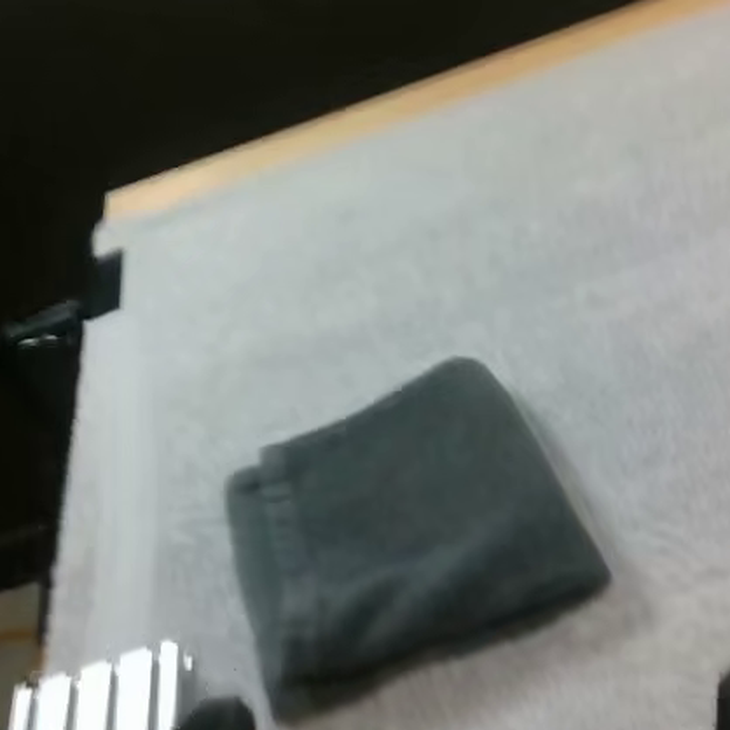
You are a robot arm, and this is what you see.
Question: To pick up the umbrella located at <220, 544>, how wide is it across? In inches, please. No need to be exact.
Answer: This photo doesn't show any umbrella.

